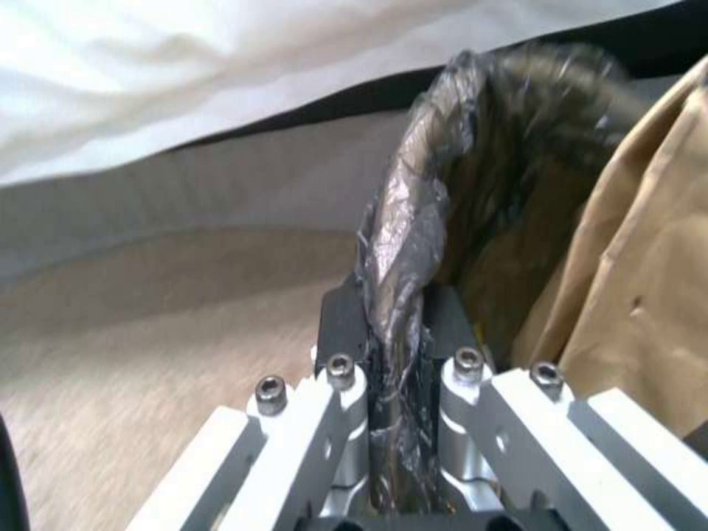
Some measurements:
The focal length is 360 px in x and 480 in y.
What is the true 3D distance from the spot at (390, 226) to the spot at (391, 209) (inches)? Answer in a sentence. The direct distance between the spot at (390, 226) and the spot at (391, 209) works out to 0.2 inches.
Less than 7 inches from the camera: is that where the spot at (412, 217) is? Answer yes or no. yes
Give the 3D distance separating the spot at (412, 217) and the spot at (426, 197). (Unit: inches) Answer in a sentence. The spot at (412, 217) and the spot at (426, 197) are 0.4 inches apart.
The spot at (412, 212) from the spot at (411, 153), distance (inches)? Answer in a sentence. The distance separating the spot at (412, 212) and the spot at (411, 153) is roughly 0.8 inches.
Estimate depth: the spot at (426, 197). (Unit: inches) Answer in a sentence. Along the camera's viewing axis, the spot at (426, 197) is 4.9 inches out.
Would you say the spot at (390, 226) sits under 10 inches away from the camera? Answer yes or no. yes
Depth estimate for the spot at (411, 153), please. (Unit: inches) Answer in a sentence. As far as I can tell, the spot at (411, 153) is 5.2 inches from the camera.
